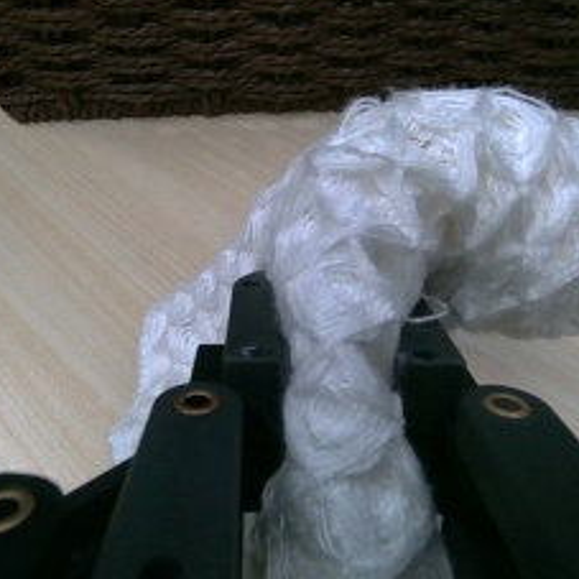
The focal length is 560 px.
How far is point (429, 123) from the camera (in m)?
0.09
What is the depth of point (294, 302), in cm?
8.6
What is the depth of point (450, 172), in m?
0.08
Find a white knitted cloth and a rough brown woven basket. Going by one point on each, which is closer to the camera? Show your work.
White knitted cloth: at (462, 202), depth ~ 8.4 cm
Rough brown woven basket: at (98, 42), depth ~ 19.0 cm
Compare the depths: 8.4 < 19.0
Answer: white knitted cloth
